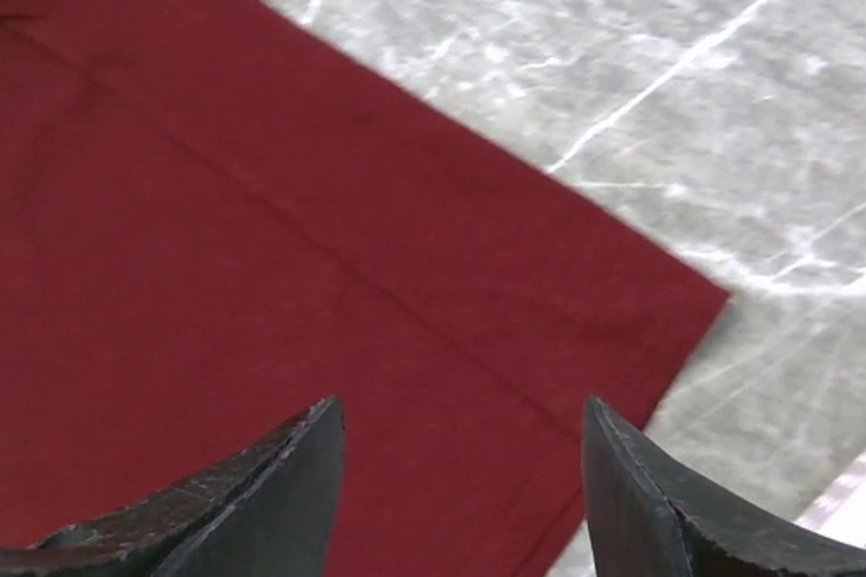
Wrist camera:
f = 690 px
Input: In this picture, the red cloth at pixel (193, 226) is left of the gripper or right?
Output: It's left for the red cloth.
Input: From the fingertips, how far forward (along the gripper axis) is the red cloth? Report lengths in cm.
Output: Close to 14.9 centimeters.
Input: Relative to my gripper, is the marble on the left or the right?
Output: Easy: right.
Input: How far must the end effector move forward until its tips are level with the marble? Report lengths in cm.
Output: Something like 18.0 centimeters.
